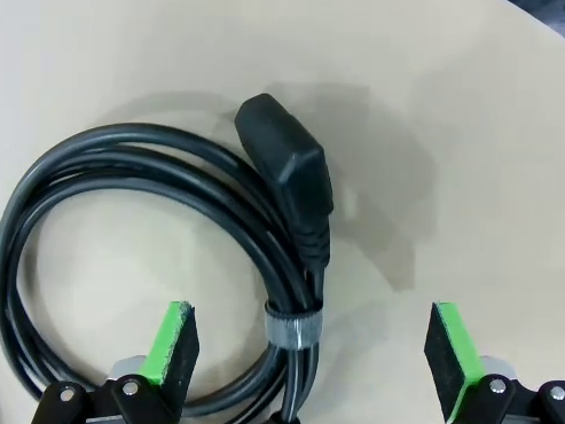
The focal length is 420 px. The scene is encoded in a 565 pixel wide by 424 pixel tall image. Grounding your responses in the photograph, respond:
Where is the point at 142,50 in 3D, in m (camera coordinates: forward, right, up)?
(0.142, -0.053, 0.060)

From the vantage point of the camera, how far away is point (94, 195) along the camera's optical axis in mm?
155

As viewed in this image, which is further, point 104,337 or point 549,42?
point 104,337

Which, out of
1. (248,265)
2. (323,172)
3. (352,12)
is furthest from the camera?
(248,265)

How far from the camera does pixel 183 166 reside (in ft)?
0.455

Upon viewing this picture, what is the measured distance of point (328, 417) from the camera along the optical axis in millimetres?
179

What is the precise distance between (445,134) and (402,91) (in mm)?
23

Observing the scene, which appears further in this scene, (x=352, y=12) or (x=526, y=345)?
(x=526, y=345)

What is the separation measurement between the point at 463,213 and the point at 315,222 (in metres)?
0.068

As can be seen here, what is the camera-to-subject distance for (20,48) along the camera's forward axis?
141mm

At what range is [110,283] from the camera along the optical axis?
16.4 centimetres

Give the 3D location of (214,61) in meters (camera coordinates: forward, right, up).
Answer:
(0.142, -0.025, 0.054)

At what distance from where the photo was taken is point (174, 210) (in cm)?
15.6

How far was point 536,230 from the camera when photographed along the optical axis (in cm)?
15.5

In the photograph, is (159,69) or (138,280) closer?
(159,69)

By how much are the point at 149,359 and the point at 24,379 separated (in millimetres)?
111

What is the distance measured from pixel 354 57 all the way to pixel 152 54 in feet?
0.244

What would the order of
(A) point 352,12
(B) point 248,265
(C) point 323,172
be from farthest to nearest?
(B) point 248,265
(A) point 352,12
(C) point 323,172

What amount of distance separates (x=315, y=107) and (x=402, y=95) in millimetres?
33

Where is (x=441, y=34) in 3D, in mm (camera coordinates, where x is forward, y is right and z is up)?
(137, 59, 66)

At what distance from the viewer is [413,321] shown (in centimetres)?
16.5

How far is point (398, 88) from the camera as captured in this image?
0.469 feet

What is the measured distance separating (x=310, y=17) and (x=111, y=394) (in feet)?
0.447
